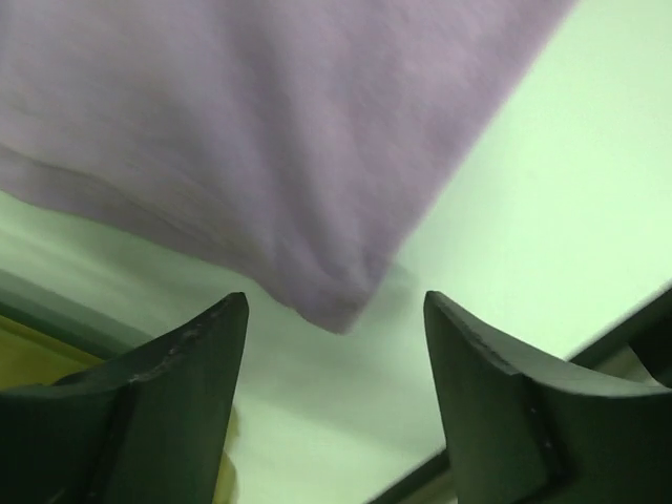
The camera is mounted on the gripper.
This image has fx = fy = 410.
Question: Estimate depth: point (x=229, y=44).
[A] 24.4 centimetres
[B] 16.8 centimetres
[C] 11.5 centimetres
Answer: [C]

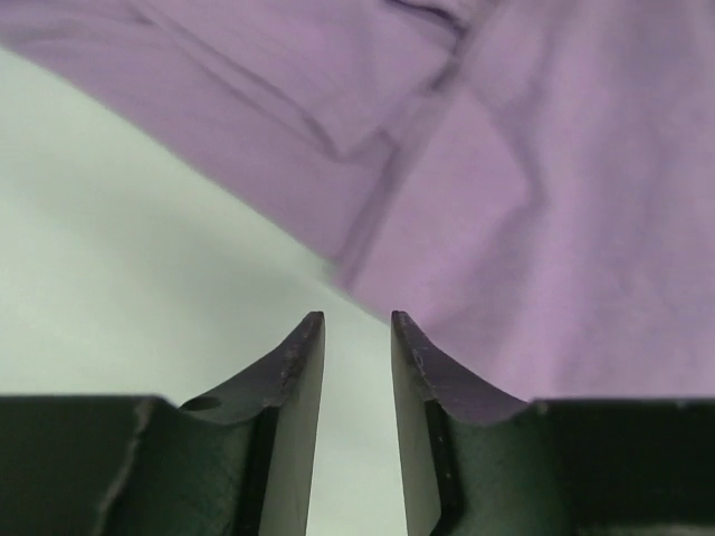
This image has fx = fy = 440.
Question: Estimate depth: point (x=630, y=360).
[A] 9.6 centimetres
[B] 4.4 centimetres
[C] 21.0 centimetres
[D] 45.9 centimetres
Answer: [C]

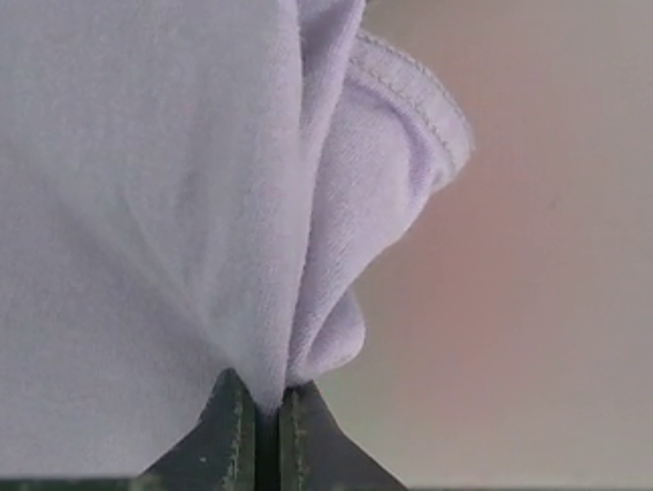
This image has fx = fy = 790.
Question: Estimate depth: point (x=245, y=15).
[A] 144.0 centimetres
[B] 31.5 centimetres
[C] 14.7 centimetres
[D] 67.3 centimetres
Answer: [C]

